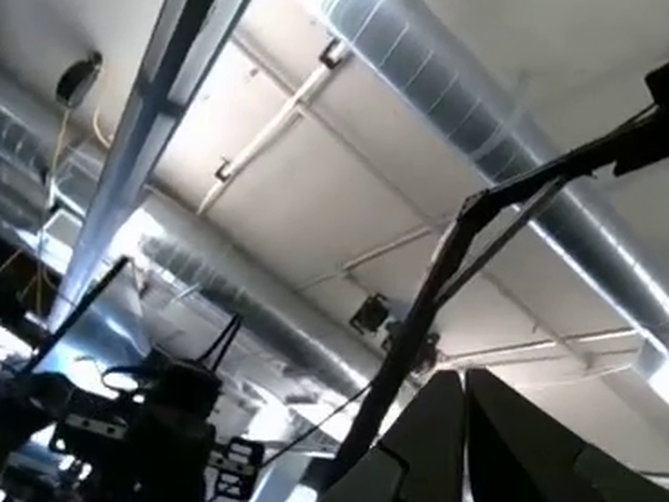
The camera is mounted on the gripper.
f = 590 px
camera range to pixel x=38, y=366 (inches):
44.6
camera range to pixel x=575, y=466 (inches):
2.5
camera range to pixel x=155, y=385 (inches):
23.9
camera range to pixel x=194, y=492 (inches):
21.1
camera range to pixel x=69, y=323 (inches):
45.5
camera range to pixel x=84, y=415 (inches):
21.4
